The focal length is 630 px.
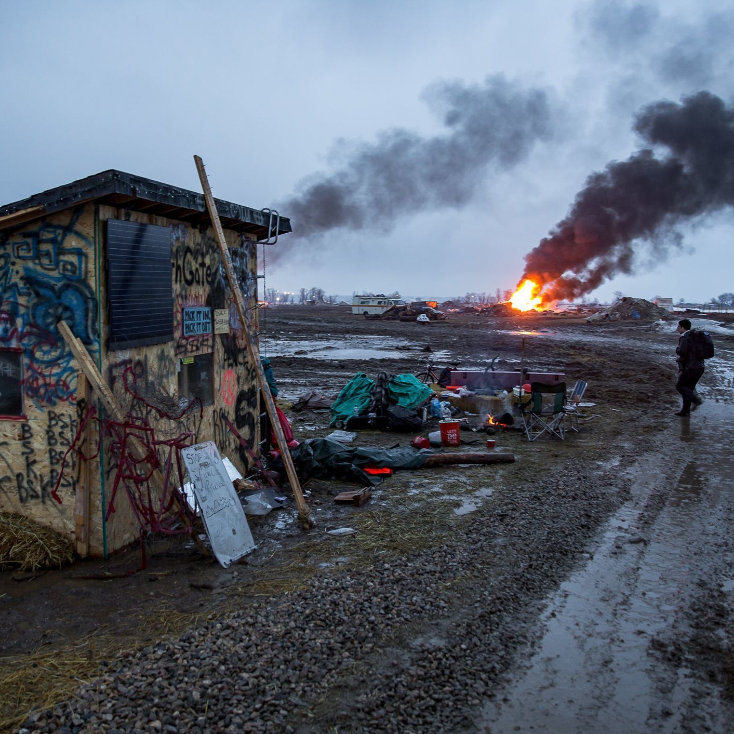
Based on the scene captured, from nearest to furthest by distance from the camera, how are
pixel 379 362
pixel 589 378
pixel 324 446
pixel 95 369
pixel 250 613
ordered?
pixel 250 613 < pixel 95 369 < pixel 324 446 < pixel 589 378 < pixel 379 362

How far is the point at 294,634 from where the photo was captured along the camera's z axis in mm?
4743

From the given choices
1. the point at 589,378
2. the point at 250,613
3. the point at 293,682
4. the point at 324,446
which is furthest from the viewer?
the point at 589,378

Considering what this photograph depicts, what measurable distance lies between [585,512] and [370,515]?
2.64 meters

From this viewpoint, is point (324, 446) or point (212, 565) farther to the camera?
point (324, 446)

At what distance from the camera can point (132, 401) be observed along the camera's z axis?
6759 millimetres

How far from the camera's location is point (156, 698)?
3903mm

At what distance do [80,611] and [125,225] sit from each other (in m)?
3.72

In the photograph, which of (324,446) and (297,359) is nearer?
(324,446)

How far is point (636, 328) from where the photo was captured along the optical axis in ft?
152

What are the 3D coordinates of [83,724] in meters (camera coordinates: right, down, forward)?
(-1.65, 2.08, 3.66)

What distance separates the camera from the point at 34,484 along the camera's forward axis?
6.45 metres

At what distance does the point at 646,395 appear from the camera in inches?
689

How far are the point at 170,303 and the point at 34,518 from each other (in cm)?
272

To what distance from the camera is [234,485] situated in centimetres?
824

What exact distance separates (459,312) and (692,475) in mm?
60342

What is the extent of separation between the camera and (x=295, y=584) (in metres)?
5.79

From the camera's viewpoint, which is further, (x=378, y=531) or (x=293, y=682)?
(x=378, y=531)

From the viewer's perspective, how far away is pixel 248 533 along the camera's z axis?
683 cm

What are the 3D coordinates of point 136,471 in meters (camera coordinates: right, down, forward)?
(-2.47, 1.12, 6.75)

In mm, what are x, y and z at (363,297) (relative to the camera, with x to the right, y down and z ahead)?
(-388, -7272, 66309)

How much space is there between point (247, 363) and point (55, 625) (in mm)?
4899

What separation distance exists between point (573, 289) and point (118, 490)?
50.5 metres
